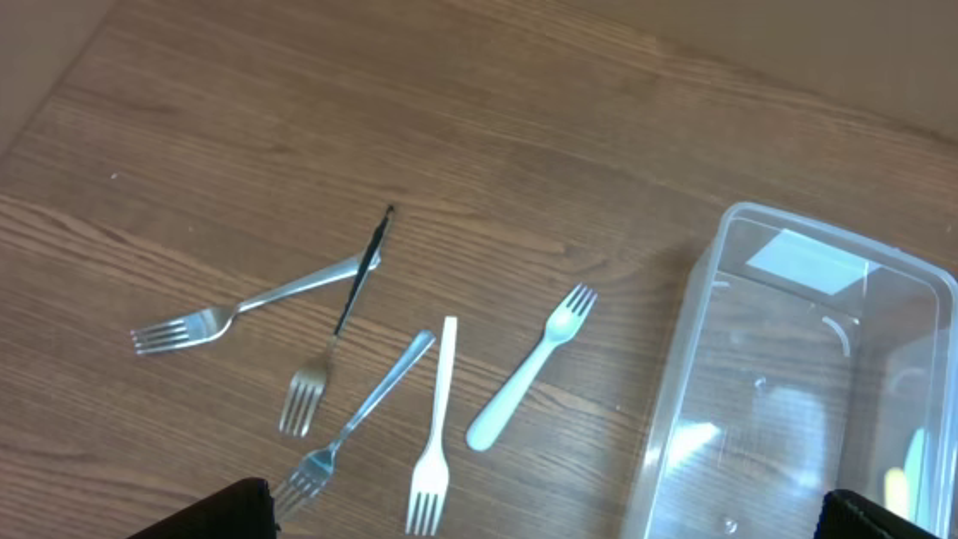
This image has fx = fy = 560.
Along the approach vector, what's the offset from the TCP to the container at pixel (x=804, y=400) (millimeters)? Answer: 320 millimetres.
Relative to the gripper, how far over to the left or right is the container at pixel (x=804, y=400) (millimeters)? Answer: Right by 218 millimetres.
How far is the white plastic fork at pixel (x=433, y=472) displaced sideways from the gripper fingers (millimeters)? Answer: Left by 87 millimetres.
What forward distance along the gripper's axis separates the fingertips from the white plastic fork at pixel (x=433, y=472) (millimeters)? Answer: 255 millimetres.
